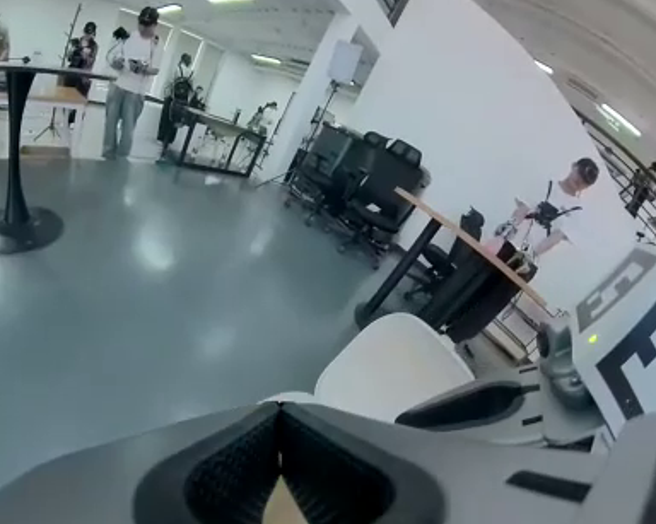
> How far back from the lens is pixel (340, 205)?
2.78 meters
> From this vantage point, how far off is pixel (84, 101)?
1.26 meters
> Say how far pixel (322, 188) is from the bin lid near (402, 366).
2.37 meters
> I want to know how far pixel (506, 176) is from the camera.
2.72 meters
